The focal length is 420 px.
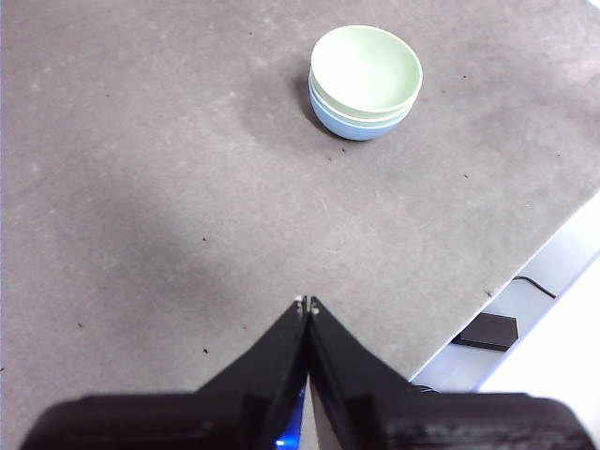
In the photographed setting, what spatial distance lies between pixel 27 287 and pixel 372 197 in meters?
0.396

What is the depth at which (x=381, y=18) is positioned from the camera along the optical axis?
0.716 meters

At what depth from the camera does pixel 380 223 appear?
0.524 meters

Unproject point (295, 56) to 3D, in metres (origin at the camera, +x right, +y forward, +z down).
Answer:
(-0.017, 0.646, -0.256)

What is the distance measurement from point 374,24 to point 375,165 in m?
0.289

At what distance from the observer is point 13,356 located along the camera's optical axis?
1.328 ft

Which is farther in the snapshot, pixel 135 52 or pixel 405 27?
pixel 405 27

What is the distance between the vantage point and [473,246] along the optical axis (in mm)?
527

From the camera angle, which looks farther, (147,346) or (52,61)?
(52,61)

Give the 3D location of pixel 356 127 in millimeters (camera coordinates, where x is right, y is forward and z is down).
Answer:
(63, 535, -124)

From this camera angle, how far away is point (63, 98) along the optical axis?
553 millimetres

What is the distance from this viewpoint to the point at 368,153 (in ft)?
1.881

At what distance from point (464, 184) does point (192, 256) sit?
1.189 ft

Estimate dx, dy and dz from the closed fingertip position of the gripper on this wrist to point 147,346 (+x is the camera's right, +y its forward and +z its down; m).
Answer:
(-0.158, 0.292, 0.093)

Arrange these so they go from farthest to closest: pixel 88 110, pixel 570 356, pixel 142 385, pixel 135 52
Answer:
1. pixel 135 52
2. pixel 88 110
3. pixel 570 356
4. pixel 142 385

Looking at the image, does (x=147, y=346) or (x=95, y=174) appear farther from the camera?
(x=95, y=174)

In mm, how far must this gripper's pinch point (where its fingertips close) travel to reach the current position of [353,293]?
353

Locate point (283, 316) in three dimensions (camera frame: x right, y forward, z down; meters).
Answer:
(-0.006, 0.115, 0.025)

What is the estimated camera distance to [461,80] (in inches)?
26.25

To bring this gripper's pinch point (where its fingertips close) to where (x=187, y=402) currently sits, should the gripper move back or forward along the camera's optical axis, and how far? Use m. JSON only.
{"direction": "back", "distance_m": 0.077}

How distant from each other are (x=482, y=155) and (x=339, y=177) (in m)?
0.213

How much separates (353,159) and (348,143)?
0.089 feet

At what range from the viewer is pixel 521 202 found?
22.35 inches

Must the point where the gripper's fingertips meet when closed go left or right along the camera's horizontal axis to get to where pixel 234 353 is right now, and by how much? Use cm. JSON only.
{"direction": "left", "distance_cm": 7.3}

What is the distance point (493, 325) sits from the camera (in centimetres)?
131.5

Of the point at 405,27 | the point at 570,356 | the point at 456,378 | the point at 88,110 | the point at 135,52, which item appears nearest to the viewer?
the point at 570,356

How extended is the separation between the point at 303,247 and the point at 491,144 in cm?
32.3
